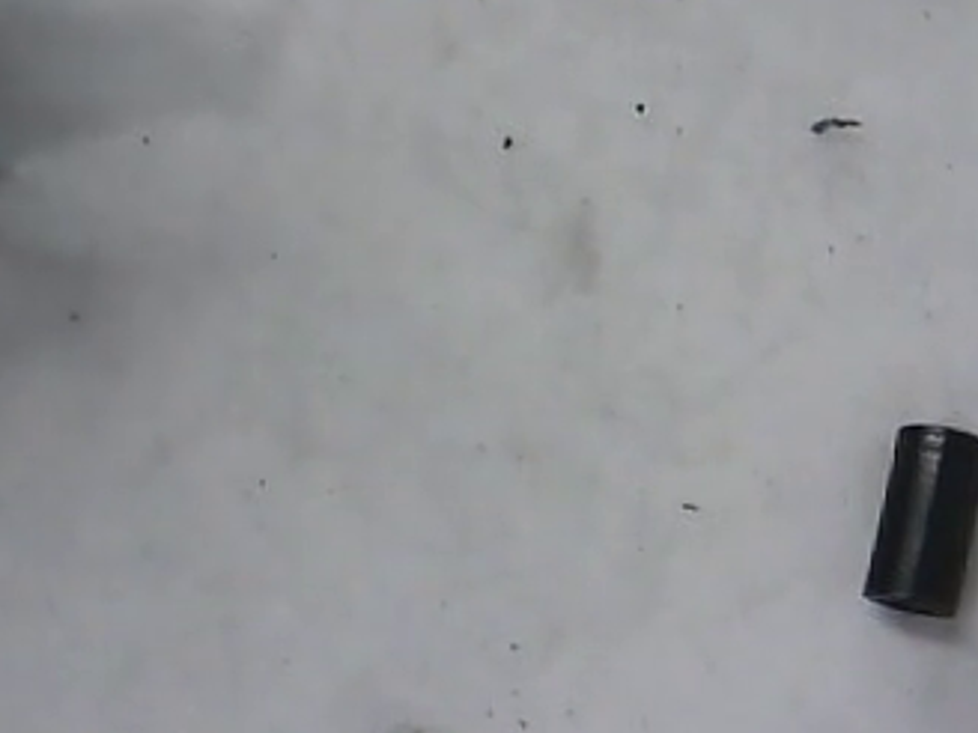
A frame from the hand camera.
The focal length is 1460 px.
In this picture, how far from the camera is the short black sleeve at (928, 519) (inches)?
10.9 in
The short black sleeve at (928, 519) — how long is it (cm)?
3.6 cm
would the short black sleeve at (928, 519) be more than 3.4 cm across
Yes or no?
no
